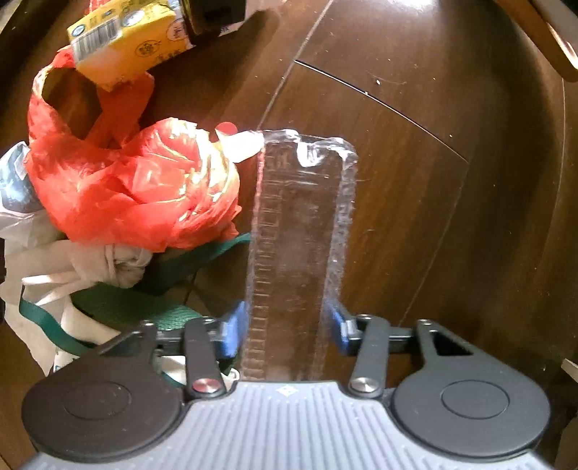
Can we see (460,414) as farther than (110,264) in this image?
No

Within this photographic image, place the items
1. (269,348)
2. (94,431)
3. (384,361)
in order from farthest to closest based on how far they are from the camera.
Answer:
(269,348), (384,361), (94,431)

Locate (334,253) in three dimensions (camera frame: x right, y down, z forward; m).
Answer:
(0.021, 0.006, 0.118)

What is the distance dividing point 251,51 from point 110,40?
90 millimetres

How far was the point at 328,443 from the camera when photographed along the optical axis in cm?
4.1

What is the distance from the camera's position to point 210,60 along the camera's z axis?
0.458 ft

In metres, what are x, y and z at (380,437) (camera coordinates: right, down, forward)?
(0.019, 0.040, 0.042)

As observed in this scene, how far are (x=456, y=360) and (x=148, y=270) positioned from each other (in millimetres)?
147

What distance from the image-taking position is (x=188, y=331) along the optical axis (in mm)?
86

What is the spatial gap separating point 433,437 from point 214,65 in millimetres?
197

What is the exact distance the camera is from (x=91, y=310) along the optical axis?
0.125 m

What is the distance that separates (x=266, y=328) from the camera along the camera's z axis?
116mm

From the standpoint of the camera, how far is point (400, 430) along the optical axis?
43mm

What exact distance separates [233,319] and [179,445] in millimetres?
68

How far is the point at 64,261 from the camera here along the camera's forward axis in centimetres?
11.4

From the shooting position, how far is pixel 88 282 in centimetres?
12.2

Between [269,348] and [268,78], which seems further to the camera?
[268,78]

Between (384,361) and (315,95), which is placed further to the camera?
(315,95)

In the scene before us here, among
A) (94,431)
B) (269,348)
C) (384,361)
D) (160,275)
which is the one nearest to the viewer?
(94,431)

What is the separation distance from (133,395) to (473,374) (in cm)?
8.6

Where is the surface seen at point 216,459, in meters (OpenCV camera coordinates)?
(-0.013, 0.040, 0.036)

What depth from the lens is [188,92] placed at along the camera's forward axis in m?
0.143

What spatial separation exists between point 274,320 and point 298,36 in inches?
6.69
